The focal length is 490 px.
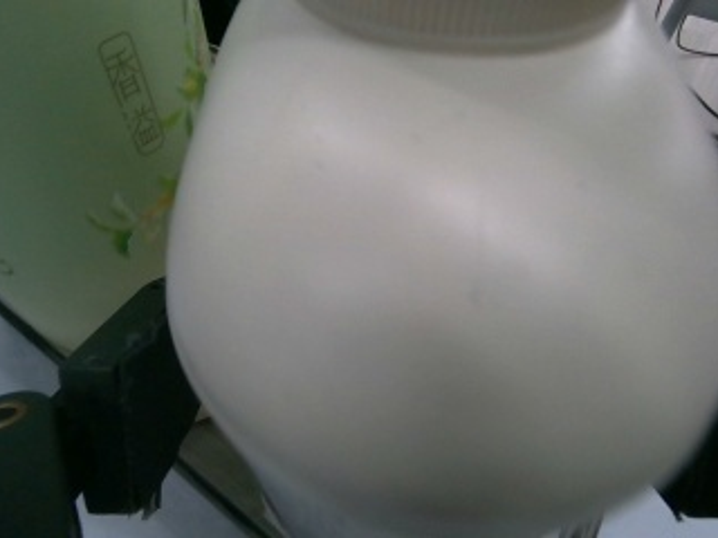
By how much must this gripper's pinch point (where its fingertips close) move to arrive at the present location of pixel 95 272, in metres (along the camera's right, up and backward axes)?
(-0.070, 0.006, -0.004)

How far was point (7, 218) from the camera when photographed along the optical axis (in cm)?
9.9

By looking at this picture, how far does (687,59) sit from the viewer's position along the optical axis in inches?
61.34

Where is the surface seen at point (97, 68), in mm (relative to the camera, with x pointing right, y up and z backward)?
(-47, 36, -86)

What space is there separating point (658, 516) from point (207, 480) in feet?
0.574

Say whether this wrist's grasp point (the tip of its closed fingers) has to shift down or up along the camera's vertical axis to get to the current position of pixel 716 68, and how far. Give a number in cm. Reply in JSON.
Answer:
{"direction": "up", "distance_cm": 62.9}

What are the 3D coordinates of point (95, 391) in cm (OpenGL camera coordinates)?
(-3.5, -1.6, -6.4)

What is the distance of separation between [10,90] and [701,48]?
2.033 metres

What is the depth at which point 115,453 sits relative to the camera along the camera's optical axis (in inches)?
2.58

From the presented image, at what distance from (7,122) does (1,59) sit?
0.012 m

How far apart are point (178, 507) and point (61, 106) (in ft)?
0.525

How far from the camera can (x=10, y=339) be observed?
229 mm

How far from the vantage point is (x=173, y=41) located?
3.85 inches

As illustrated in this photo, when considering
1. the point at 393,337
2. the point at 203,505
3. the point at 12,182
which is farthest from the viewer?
the point at 203,505

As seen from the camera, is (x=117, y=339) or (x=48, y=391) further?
(x=48, y=391)

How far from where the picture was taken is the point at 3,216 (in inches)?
3.89

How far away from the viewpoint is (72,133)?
0.091m

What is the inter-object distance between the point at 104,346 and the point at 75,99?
0.049 metres

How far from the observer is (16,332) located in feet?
0.759

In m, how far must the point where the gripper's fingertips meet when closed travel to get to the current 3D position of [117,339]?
0.059

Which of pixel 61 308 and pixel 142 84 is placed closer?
pixel 142 84

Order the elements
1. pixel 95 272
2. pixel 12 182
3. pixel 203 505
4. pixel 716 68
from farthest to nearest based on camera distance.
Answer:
pixel 716 68 > pixel 203 505 > pixel 95 272 > pixel 12 182

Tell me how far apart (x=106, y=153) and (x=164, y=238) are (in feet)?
0.090

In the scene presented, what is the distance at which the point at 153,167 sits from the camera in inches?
4.18

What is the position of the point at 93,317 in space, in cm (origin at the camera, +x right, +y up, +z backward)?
(-6.8, -1.2, -12.3)

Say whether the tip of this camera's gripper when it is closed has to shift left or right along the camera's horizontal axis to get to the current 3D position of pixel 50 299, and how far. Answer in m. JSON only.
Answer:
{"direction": "left", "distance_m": 0.085}

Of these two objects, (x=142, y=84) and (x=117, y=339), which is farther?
(x=142, y=84)
